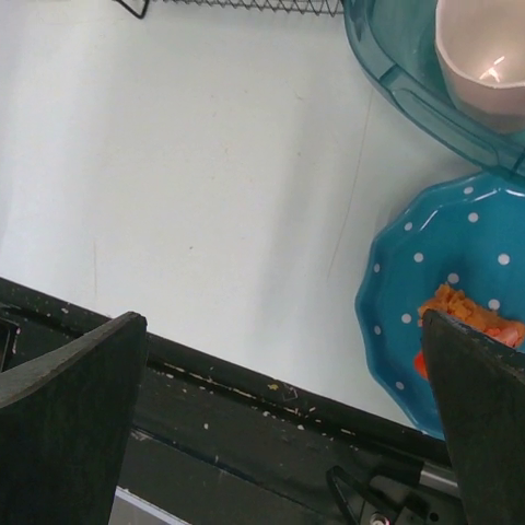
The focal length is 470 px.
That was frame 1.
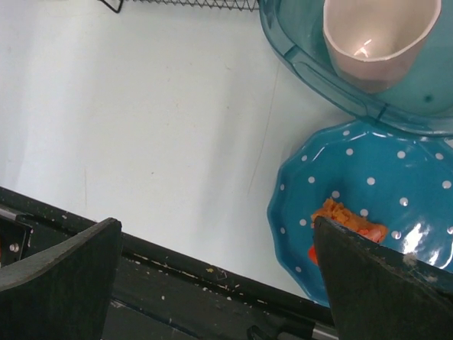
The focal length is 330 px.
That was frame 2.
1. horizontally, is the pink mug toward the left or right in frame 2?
Right
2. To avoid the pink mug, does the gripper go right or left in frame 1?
Left
